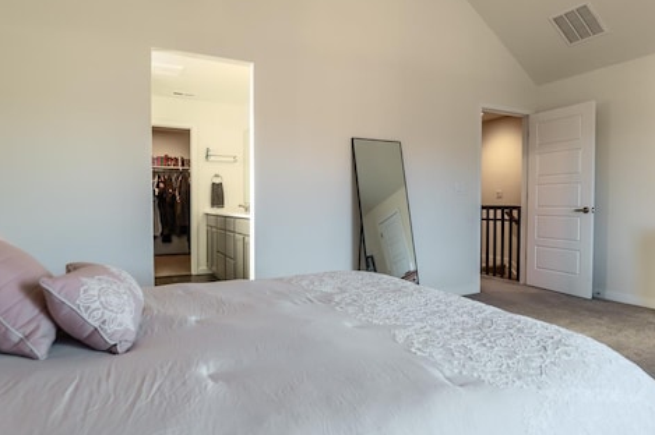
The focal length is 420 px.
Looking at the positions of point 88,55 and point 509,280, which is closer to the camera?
point 88,55

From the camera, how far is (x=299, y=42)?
3.53 metres

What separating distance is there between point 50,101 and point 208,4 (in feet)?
4.30

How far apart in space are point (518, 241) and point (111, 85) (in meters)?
4.83

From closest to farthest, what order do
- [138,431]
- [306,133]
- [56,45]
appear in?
[138,431]
[56,45]
[306,133]

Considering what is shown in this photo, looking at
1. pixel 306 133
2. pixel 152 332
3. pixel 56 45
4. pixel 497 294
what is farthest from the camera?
pixel 497 294

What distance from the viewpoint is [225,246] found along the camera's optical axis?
4.88m

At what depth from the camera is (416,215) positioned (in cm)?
417

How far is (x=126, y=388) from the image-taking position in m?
0.80

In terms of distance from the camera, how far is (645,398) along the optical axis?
3.11ft

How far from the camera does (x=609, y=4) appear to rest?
3.64 meters

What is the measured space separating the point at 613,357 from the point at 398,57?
3.54m

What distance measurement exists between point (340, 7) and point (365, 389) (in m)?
3.64

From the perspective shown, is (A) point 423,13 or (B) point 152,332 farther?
(A) point 423,13

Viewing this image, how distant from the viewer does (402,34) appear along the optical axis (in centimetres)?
405

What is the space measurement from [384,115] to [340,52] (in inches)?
27.9

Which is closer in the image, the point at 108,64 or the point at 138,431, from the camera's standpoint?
the point at 138,431

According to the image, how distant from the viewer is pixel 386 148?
397 centimetres

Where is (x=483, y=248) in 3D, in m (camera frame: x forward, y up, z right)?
(6.48, -0.48, 2.42)

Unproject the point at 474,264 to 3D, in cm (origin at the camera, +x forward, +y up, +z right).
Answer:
(453, -50, 159)

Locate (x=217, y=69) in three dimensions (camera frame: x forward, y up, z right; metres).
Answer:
(4.19, 1.49, -1.10)

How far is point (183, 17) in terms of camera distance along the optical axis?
3.09m

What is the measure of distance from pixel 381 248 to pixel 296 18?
2132mm
